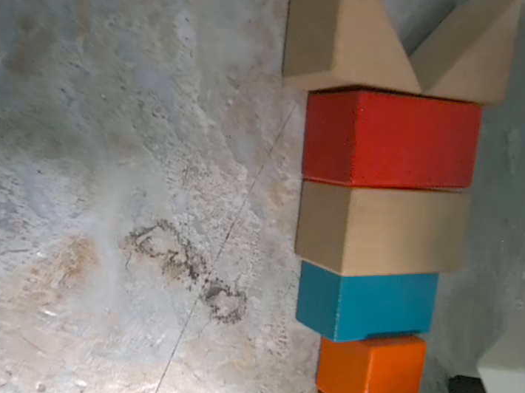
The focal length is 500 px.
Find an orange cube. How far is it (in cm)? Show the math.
Position in the image: (369, 372)
Endpoints: (316, 380), (421, 377)
Size in pixels = √((421 − 316)² + (380 − 377)²) = 105 px
Actual size ≈ 4.1 cm
Distance = focal length × actual size / size in pixels = 500 × 4.1 / 105 = 19.5 cm
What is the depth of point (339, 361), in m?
0.202
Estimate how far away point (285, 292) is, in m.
0.201
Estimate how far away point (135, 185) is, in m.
0.166
